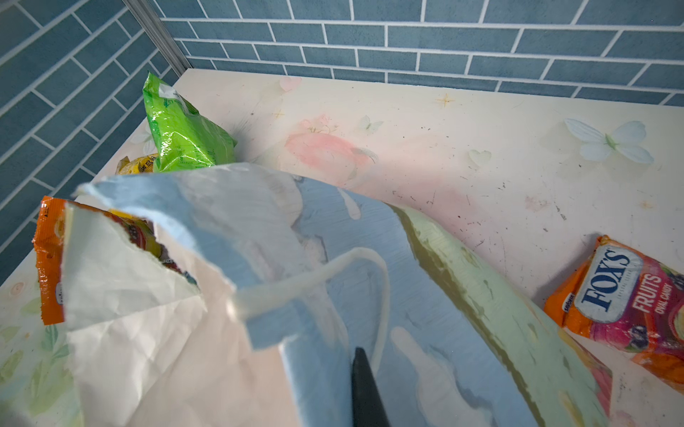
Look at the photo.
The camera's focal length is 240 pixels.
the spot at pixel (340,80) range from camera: 527 millimetres
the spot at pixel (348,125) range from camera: 462 millimetres
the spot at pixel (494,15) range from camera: 371 millimetres
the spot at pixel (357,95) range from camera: 496 millimetres
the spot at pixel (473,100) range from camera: 444 millimetres
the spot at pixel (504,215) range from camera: 342 millimetres
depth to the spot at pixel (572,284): 275 millimetres
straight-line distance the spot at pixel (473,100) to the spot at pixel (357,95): 220 millimetres
